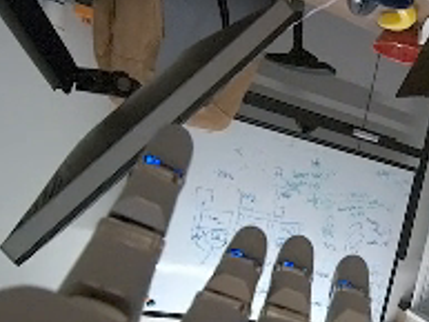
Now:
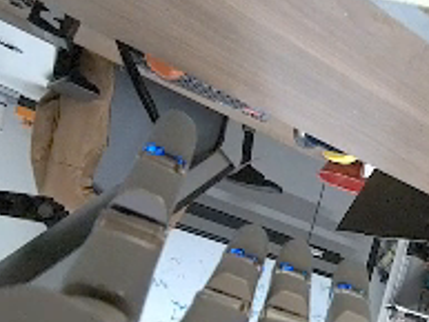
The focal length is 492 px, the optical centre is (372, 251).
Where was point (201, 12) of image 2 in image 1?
out of view
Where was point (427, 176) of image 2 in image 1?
out of view
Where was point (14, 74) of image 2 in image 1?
out of view
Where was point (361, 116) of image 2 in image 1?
out of view
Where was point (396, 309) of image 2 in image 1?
out of view
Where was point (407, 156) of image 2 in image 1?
out of view
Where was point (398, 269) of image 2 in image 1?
out of view
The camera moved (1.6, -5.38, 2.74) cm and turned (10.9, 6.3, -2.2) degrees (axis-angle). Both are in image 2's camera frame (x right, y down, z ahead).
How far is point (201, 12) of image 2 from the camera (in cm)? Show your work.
Same point in image 1: out of view, so can't triangulate
Depth ≈ 32.0 cm
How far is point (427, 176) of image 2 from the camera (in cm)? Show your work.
Same point in image 1: out of view, so can't triangulate
Depth ≈ 52.7 cm
